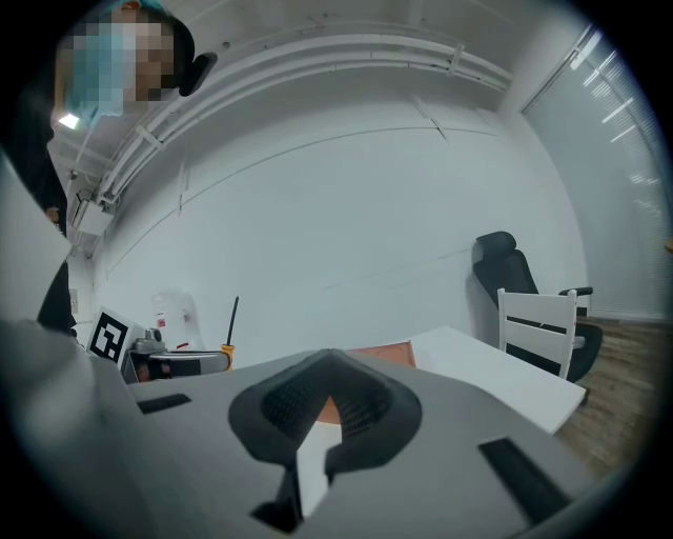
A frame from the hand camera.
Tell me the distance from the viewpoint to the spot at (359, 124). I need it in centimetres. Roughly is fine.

Roughly 102 centimetres from the viewpoint.

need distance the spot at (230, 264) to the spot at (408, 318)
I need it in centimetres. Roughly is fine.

My estimate is 122 centimetres.

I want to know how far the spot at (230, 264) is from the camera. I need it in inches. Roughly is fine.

About 39 inches.

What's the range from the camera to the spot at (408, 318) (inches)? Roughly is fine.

That's 35 inches.

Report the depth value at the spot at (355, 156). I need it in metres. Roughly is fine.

It's roughly 0.99 metres from the lens.

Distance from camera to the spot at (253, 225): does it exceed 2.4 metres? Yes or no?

no

